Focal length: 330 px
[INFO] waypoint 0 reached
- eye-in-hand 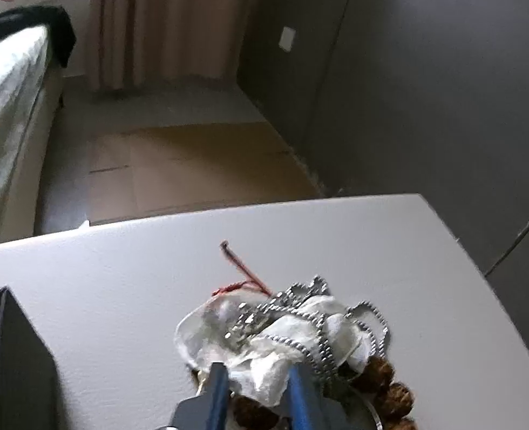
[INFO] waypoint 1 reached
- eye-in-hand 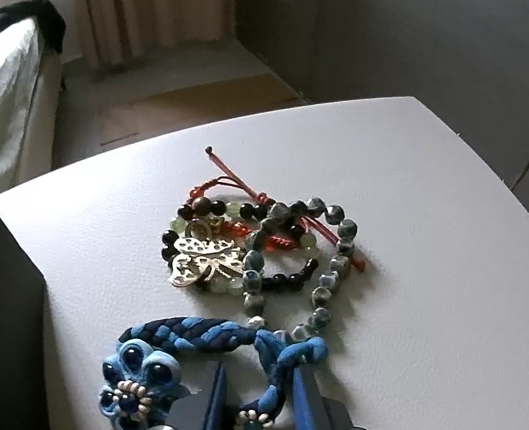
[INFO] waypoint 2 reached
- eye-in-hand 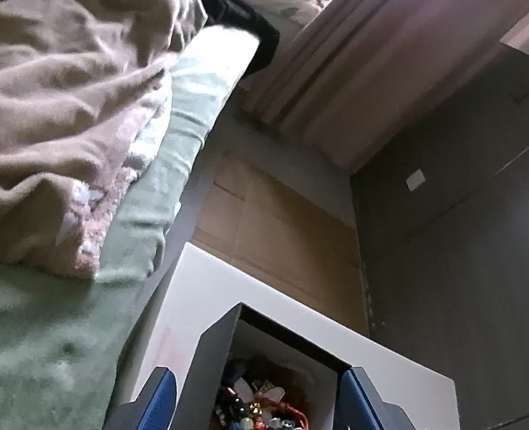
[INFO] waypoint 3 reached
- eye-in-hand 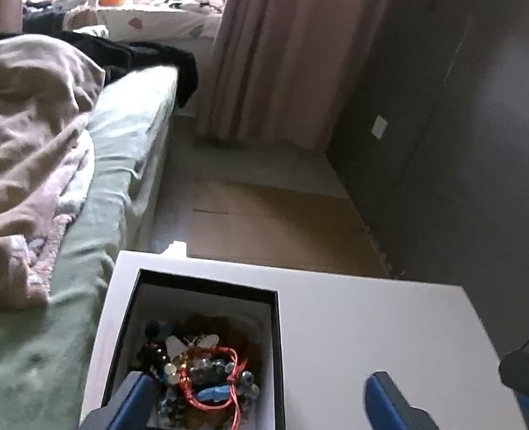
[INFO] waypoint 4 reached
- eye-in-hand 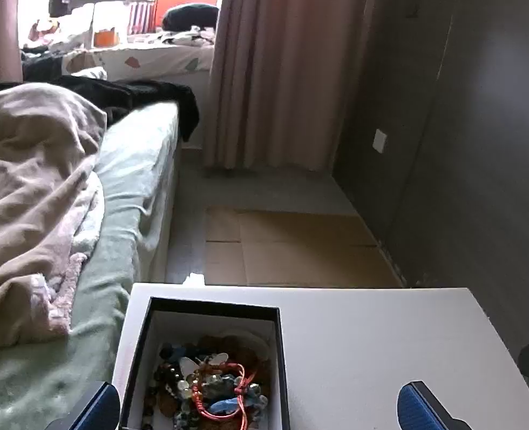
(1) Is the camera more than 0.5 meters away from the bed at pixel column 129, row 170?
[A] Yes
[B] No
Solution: A
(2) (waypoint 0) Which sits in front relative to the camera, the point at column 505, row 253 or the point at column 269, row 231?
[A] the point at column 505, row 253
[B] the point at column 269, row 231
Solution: B
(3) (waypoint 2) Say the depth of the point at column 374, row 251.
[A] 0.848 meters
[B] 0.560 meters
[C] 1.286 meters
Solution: C
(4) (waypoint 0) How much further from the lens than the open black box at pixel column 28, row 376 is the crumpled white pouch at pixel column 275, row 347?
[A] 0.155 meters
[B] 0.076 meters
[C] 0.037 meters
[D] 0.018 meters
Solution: C
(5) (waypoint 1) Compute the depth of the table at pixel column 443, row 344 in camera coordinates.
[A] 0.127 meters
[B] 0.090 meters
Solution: A
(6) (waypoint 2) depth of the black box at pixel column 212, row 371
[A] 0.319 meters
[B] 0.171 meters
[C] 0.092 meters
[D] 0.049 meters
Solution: B
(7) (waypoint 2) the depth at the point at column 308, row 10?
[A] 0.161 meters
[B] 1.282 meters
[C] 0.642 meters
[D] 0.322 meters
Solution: B
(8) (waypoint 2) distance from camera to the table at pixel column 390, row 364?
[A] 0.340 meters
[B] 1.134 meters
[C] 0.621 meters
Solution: A
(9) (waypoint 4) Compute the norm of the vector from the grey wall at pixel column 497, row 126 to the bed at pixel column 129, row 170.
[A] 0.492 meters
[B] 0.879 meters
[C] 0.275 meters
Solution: B
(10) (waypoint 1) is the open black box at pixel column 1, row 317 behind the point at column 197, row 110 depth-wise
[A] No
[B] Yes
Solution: A
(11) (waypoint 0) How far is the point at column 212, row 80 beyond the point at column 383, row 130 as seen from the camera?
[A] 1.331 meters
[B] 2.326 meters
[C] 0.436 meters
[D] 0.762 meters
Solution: D
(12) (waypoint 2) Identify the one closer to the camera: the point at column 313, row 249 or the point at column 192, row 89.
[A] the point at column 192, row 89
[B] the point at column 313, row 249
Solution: A
